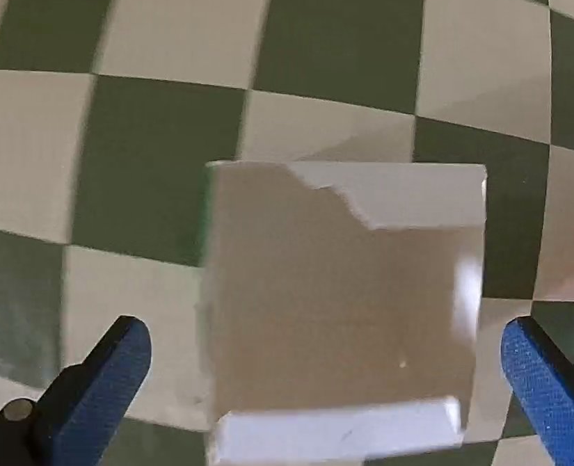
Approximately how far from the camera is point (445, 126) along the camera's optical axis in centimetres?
18.5

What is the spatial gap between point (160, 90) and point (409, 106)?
11.4 cm

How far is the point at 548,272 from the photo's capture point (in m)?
0.189

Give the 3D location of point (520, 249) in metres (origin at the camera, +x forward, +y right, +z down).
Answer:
(0.188, 0.114, 0.010)

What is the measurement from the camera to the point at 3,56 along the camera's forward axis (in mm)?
178

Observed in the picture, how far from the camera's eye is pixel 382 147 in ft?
0.605

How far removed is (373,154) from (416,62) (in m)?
0.051

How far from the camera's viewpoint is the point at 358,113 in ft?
0.603

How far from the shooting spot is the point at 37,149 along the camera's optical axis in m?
0.179

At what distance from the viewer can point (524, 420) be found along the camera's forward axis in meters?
0.191

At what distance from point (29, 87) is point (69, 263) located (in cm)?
9.0

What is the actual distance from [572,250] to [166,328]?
0.674ft

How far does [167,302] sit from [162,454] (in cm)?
7.9

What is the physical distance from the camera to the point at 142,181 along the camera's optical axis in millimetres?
181

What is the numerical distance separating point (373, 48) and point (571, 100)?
11.6 centimetres

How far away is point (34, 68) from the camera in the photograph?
17.8 centimetres

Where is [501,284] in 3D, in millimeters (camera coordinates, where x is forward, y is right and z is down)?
(188, 103, 27)

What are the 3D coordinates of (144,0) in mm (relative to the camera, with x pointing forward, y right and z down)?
(178, -72, -111)
